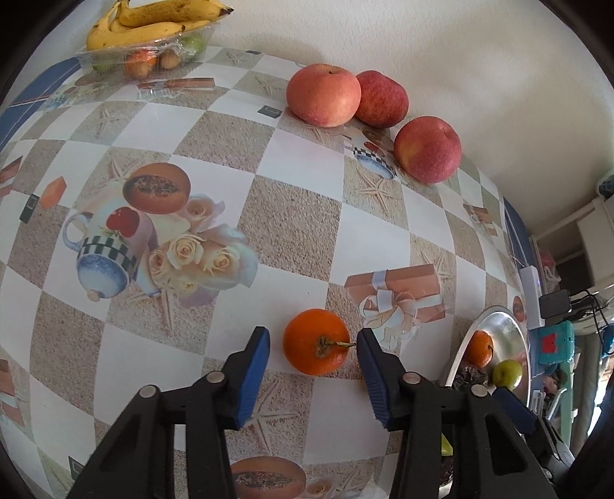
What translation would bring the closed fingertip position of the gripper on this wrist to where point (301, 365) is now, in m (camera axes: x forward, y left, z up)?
(-0.020, 0.004, -0.013)

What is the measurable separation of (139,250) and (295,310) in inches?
3.98

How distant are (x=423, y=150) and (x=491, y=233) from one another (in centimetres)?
19.7

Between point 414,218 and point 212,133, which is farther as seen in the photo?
point 414,218

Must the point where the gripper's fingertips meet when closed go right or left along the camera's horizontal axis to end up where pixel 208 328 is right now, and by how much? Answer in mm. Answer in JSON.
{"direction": "left", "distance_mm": 55}

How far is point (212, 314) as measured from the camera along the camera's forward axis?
11.9 centimetres

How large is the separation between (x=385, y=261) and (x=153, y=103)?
24.7 cm

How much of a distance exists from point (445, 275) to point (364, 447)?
15.7 centimetres

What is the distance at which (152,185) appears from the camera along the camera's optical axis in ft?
0.402

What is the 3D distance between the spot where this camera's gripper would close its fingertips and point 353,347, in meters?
0.034

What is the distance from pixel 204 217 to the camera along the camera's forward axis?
0.432ft

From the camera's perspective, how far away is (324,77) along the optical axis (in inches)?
5.90

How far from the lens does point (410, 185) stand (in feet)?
0.710

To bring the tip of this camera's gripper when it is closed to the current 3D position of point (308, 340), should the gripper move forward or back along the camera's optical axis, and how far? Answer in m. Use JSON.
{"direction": "back", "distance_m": 0.023}

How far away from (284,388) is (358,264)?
0.094 m

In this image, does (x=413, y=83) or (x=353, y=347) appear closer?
(x=353, y=347)

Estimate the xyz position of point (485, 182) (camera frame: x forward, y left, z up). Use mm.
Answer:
(309, -305, 154)

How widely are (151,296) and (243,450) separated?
0.100 metres

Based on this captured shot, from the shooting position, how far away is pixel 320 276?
14.9 cm

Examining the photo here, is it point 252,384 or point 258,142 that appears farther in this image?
point 258,142

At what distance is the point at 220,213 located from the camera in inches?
5.34

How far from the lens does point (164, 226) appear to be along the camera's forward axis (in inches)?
4.75

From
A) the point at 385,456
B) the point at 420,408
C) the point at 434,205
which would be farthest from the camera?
the point at 434,205

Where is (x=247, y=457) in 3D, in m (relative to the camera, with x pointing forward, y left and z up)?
(0.099, 0.036, -0.106)

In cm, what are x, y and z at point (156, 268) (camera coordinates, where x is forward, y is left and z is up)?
(11.3, 8.8, 0.1)

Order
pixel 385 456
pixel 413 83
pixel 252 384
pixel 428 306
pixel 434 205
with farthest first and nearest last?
pixel 413 83
pixel 434 205
pixel 428 306
pixel 385 456
pixel 252 384

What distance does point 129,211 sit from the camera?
0.113 meters
